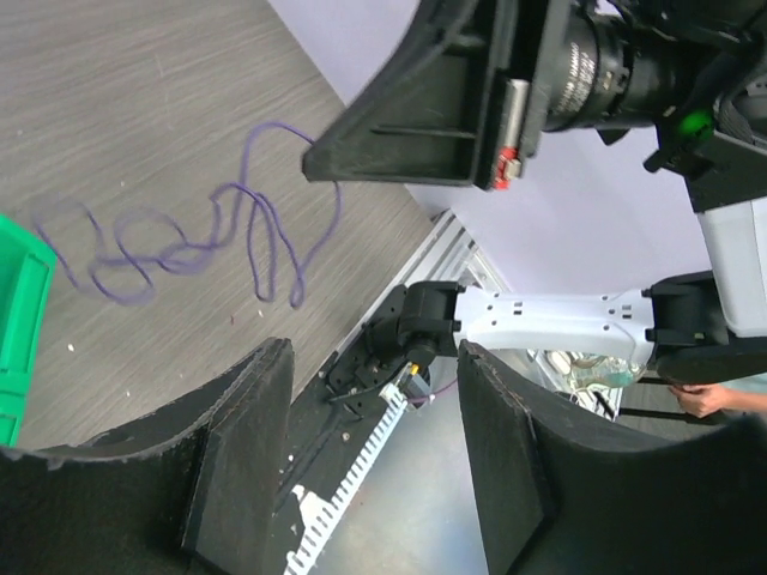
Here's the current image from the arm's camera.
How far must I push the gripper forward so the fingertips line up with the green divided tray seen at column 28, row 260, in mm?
approx. 173mm

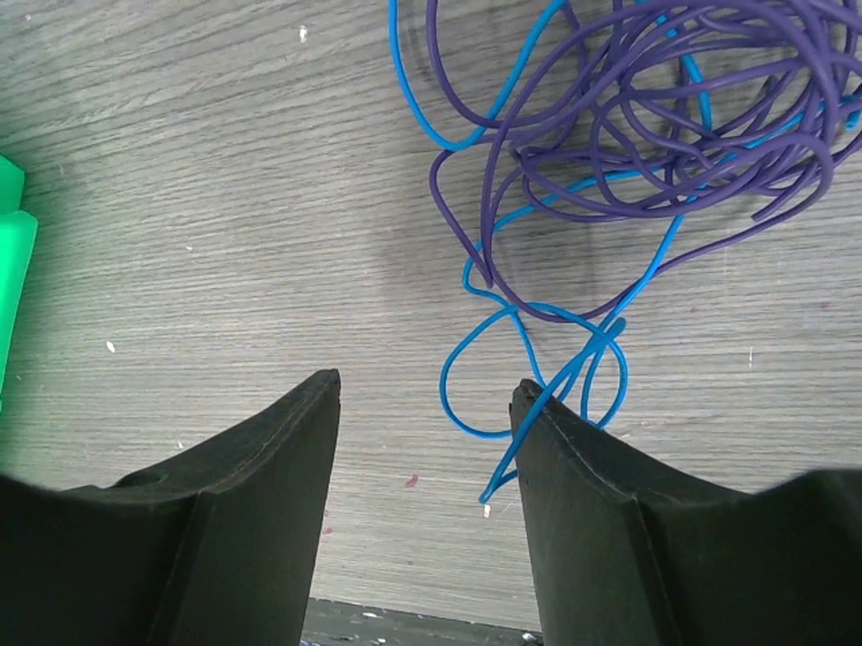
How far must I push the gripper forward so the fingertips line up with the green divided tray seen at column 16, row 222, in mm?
approx. 50mm

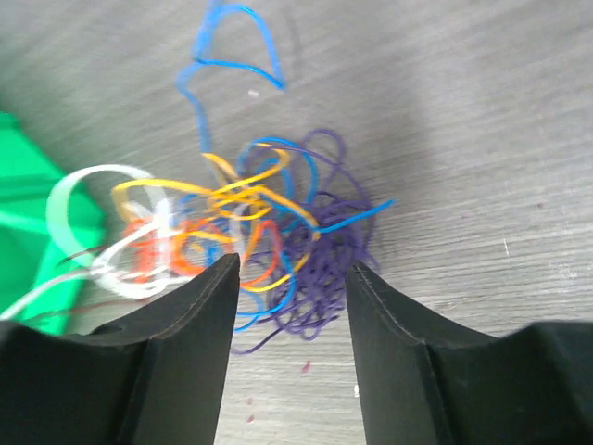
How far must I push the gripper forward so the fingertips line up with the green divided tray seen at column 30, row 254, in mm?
approx. 109mm

